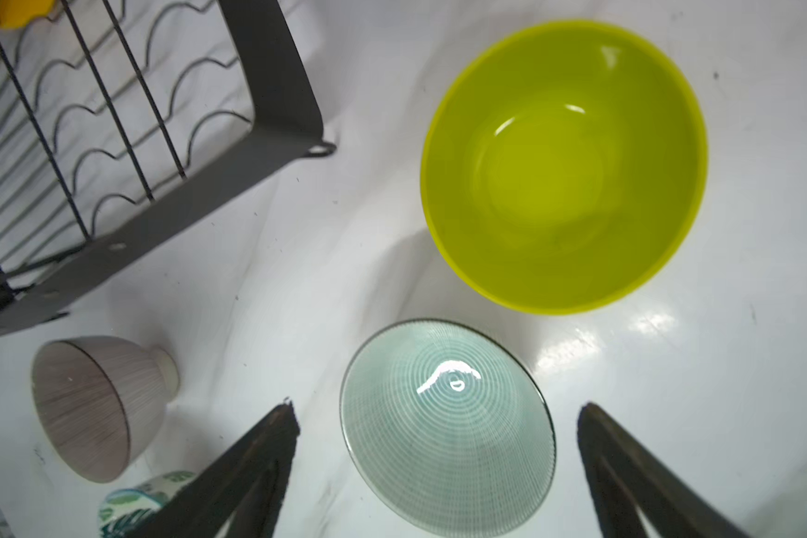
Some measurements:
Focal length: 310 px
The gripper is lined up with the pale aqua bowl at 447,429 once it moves 1 centimetre right and 11 centimetres down.
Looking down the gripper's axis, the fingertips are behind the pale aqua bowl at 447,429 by 7 centimetres.
